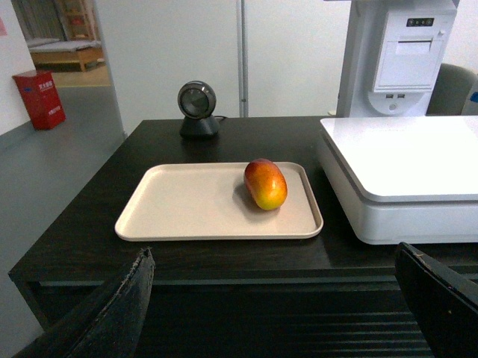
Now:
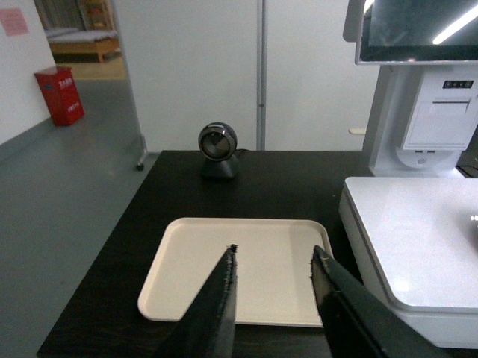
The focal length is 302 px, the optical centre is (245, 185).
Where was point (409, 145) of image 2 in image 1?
[380, 87]
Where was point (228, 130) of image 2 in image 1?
[207, 87]
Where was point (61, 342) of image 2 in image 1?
[35, 263]
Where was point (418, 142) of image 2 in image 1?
[388, 84]
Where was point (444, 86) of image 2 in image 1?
[408, 25]
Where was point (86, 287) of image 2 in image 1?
[62, 221]
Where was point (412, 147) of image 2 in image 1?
[383, 89]
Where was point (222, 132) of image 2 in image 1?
[202, 89]
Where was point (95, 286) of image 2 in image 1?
[72, 220]
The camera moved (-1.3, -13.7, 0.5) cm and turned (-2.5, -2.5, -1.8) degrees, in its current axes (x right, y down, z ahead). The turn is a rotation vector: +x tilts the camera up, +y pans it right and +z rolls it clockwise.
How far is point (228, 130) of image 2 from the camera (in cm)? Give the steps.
Same point in image 1: (207, 87)
Lens distortion: small
Without the rotation = (207, 87) rotated by (2.5, 2.5, 1.8) degrees = (223, 72)
Shift in y = 72 − 130 = -58 px
Pixels from centre = 72 − 185 = -113 px
Depth = (focal length × move down − pixels from centre × move ahead) ÷ shift = (302 × (-13.7) − (-113) × 0.5) ÷ (-58) = (-4137.4 − (-56.5)) ÷ (-58) = -4080.9 ÷ (-58) = 70.4 cm
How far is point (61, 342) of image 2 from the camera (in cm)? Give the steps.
Same point in image 1: (35, 263)
Lens distortion: small
Without the rotation = (35, 263) rotated by (2.5, 2.5, 1.8) degrees = (54, 241)
Shift in y = 241 − 342 = -101 px
Pixels from centre = 241 − 185 = 56 px
Depth = (focal length × move down − pixels from centre × move ahead) ÷ shift = (302 × (-13.7) − 56 × 0.5) ÷ (-101) = (-4137.4 − 28) ÷ (-101) = -4165.4 ÷ (-101) = 41.2 cm
